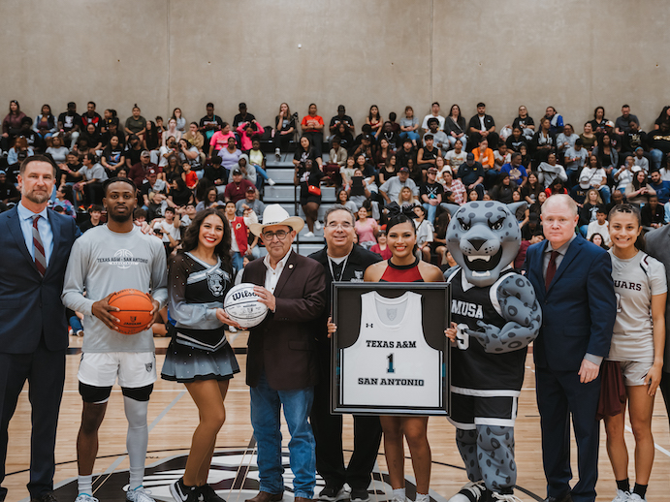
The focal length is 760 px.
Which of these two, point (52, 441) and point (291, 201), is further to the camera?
point (291, 201)

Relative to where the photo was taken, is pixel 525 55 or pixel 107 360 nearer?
pixel 107 360

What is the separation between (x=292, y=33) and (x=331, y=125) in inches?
109

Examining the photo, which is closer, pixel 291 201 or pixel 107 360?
pixel 107 360

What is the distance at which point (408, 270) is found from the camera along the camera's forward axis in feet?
13.5

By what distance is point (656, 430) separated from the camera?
6.08 meters

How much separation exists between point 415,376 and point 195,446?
1.27 meters

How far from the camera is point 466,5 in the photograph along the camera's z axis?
19427mm

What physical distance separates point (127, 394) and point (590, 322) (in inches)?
97.5

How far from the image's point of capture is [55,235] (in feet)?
13.3

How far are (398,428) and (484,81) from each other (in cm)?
1668

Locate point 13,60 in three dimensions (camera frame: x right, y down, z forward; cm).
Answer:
(-809, -479, 1928)

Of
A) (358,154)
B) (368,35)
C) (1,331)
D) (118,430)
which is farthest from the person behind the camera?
(368,35)

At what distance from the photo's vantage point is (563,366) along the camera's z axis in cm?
396

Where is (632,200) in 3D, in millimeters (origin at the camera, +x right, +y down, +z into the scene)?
(5769, -987, 14592)

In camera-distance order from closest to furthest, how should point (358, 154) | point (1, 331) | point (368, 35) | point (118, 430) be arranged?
point (1, 331) → point (118, 430) → point (358, 154) → point (368, 35)

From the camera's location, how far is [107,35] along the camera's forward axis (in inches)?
760

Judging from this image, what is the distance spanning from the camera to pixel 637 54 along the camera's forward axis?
19.5 metres

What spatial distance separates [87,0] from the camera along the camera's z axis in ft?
63.2

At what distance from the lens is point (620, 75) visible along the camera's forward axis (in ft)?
64.1

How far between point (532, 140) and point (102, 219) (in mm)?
9950

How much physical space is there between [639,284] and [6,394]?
3.36 m

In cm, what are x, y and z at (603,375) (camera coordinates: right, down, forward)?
(143, 66, 403)
